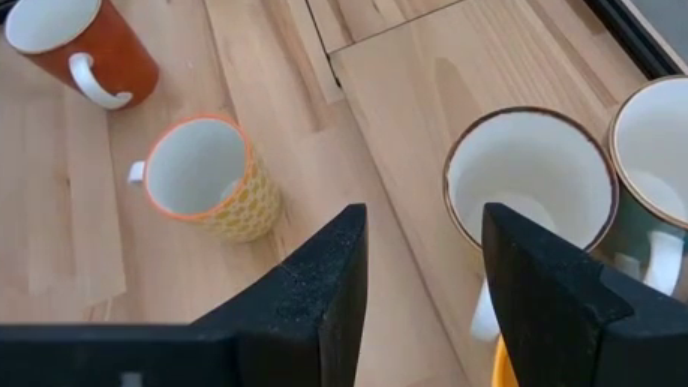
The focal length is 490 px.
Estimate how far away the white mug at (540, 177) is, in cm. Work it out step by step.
True size ≈ 9.2 cm
Endpoints: (444, 176), (615, 179)
Apparent size = √((615 - 444)² + (179 - 176)²) = 171 px
Depth = focal length × true size / apparent size = 490 × 9.2 / 171 = 26.4 cm
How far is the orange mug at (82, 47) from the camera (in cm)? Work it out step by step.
True size ≈ 8.1 cm
Endpoints: (55, 75), (117, 13)
Apparent size = √((117 - 55)² + (75 - 13)²) = 88 px
Depth = focal length × true size / apparent size = 490 × 8.1 / 88 = 45.1 cm
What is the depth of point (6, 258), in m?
0.469
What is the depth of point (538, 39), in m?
0.449
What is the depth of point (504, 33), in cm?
45.7
